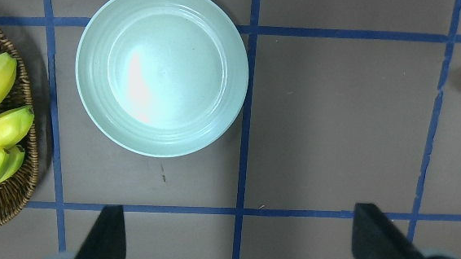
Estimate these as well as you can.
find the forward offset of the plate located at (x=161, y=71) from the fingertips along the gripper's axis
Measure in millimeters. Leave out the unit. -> 305
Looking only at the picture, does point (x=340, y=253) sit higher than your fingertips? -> no
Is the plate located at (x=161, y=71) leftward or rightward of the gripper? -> left
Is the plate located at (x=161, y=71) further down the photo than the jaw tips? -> no
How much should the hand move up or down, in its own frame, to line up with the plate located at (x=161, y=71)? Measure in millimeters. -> 35 up
